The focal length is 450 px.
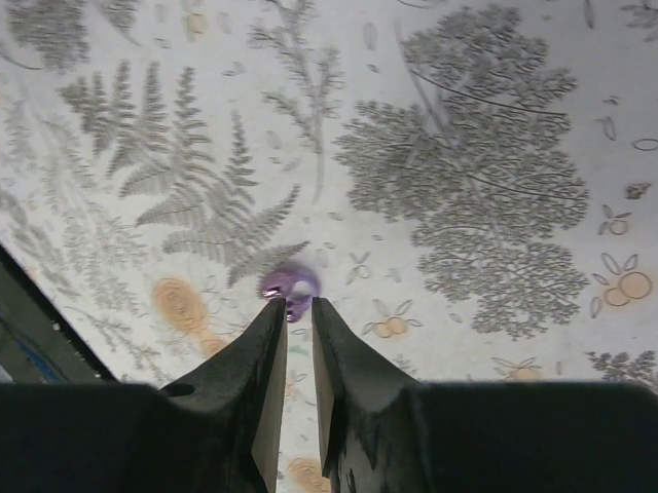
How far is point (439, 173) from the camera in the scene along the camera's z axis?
0.178 meters

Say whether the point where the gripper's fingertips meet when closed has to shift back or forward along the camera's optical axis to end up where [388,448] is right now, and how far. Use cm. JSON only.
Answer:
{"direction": "back", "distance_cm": 10.6}

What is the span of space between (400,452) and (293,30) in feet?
0.564

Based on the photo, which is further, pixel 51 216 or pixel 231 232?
pixel 51 216

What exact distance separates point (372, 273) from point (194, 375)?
0.137 meters

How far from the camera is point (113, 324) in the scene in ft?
0.990

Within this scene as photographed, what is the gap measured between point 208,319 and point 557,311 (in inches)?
7.26

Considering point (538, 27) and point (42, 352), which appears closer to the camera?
point (538, 27)

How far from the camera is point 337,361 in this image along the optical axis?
8.9 centimetres

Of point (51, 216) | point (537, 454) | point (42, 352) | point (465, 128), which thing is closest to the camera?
point (537, 454)

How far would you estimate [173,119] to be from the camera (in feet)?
0.696

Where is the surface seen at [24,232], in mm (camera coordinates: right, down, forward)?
(-213, -10, 296)

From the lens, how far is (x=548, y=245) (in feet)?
0.576

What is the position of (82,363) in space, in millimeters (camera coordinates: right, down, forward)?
(-196, 93, 339)

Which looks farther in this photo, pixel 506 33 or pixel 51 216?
pixel 51 216

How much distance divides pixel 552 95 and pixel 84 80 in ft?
0.705

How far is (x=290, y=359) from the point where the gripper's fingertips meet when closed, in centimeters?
11.4

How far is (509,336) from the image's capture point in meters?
0.198

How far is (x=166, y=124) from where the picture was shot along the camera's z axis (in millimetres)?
215

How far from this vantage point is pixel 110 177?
0.798 ft

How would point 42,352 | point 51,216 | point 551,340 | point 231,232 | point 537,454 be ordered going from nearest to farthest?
point 537,454 < point 551,340 < point 231,232 < point 51,216 < point 42,352

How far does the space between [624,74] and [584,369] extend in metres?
0.117

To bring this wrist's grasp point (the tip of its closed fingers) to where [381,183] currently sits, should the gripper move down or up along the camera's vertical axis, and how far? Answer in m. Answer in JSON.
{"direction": "up", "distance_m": 0.046}

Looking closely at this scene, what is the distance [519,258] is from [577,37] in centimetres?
8.0

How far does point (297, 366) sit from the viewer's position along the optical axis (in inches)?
9.98

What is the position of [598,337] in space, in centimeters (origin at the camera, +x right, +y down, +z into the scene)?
(10.8, 3.7, 18.4)

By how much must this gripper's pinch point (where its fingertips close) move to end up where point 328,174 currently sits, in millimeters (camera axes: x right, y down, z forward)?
(10, -52, 47)
